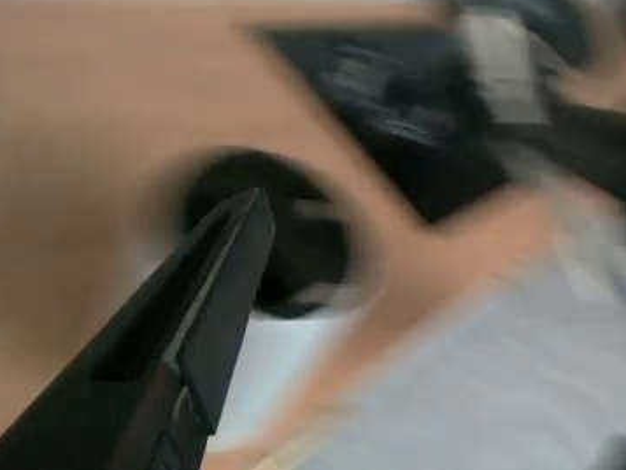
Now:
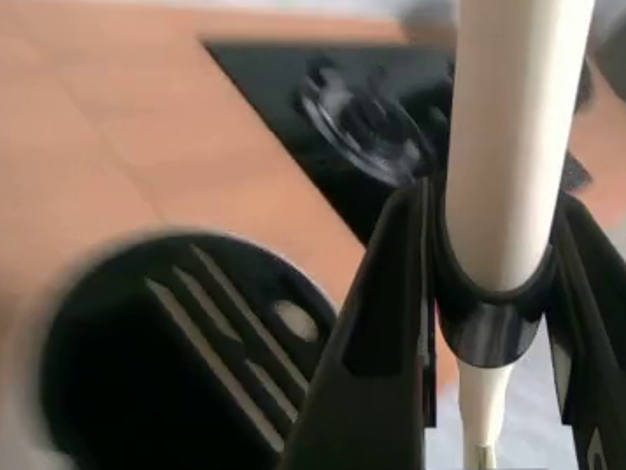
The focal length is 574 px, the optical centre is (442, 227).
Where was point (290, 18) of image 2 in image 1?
[314, 4]
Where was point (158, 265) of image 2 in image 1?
[217, 166]
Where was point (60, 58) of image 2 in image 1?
[131, 46]
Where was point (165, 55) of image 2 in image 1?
[211, 40]
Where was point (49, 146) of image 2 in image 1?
[128, 113]
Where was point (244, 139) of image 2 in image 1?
[277, 106]
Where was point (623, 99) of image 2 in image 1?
out of view
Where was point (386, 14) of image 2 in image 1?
out of view
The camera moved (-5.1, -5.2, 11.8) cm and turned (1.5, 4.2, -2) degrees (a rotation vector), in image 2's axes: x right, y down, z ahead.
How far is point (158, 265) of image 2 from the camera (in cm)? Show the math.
In image 1: (217, 166)
Lens distortion: small
Without the rotation = (217, 166) rotated by (-1.5, -4.2, 2) degrees = (170, 171)
Disparity in y = 171 − 265 = -94 px
Pixels from centre = 171 − 227 = -56 px
Depth = (focal length × move down − pixels from centre × move ahead) ÷ disparity = (574 × (-5.2) − (-56) × 11.8) ÷ (-94) = (-2984.8 − (-660.8)) ÷ (-94) = -2324 ÷ (-94) = 24.7 cm
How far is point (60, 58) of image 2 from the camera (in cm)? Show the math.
In image 1: (131, 46)
Lens distortion: small
Without the rotation = (131, 46) rotated by (-1.5, -4.2, 2) degrees = (84, 43)
Disparity in x = 84 − 60 = 24 px
Pixels from centre = 84 − 442 = -358 px
Depth = (focal length × move right − pixels from centre × move ahead) ÷ disparity = (574 × (-5.1) − (-358) × 11.8) ÷ 24 = (-2927.4 − (-4224.4)) ÷ 24 = 1297 ÷ 24 = 54.0 cm
